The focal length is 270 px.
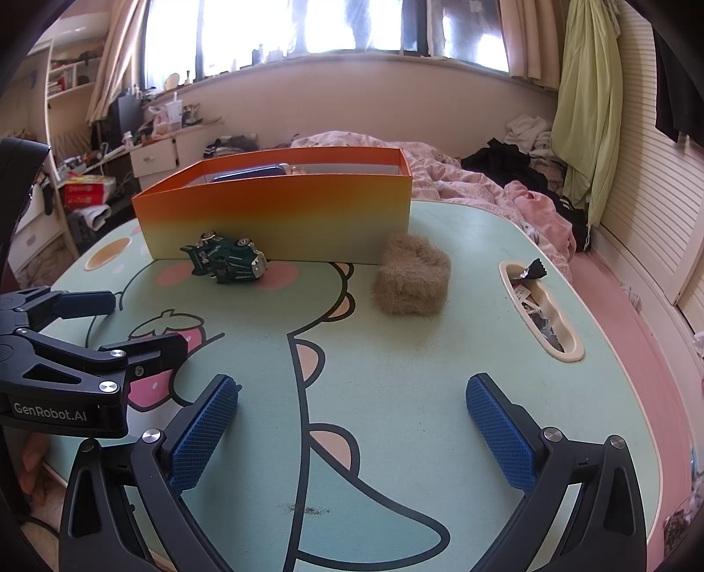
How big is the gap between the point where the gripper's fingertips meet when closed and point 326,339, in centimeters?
2.5

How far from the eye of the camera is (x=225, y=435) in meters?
0.097

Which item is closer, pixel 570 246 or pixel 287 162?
pixel 287 162

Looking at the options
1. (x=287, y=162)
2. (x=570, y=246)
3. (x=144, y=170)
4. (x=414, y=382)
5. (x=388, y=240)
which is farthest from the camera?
(x=144, y=170)

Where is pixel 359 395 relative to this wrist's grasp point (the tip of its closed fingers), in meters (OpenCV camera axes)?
(0.002, 0.006, -0.013)

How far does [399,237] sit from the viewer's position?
0.168 meters

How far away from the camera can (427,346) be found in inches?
5.46

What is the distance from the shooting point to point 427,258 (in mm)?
155

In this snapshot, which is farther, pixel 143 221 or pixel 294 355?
pixel 143 221

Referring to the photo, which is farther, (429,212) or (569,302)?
(429,212)

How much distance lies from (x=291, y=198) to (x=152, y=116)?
75.74 inches

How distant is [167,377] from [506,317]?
8.04 inches

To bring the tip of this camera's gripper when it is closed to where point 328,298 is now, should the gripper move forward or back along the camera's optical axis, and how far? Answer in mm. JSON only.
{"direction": "forward", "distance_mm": 40}

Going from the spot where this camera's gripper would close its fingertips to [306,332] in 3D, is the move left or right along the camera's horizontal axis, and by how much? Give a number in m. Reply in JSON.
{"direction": "left", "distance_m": 0.026}

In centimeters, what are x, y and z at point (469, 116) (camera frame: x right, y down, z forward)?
(56.3, -87.2, 99.4)

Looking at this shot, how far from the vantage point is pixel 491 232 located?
252 mm

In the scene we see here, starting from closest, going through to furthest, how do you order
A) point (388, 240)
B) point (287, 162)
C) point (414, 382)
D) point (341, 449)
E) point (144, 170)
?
1. point (341, 449)
2. point (414, 382)
3. point (388, 240)
4. point (287, 162)
5. point (144, 170)

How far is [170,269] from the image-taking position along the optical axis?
7.85 inches

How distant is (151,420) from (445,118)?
1.424m

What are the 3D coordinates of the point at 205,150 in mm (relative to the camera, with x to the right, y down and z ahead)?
(-792, -812, 1162)

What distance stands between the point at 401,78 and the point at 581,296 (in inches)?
46.58

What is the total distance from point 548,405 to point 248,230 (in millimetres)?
222

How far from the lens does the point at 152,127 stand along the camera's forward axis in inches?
43.42

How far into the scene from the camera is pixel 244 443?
0.095 meters

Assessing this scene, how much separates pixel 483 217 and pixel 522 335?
19.2 centimetres

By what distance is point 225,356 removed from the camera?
0.430 feet

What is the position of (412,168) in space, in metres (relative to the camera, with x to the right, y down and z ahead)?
(0.147, -0.314, 0.587)
